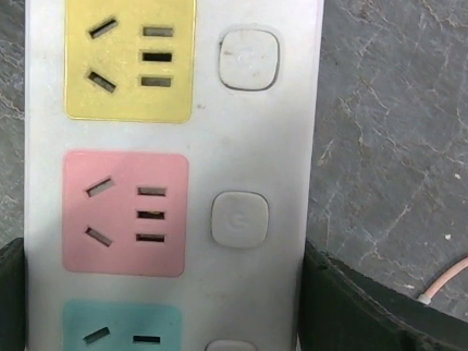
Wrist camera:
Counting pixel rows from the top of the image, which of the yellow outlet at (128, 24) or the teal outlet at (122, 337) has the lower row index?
the yellow outlet
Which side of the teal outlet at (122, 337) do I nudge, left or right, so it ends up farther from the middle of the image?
right
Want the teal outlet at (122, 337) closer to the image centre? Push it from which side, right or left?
left
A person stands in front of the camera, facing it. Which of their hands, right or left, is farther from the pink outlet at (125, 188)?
left
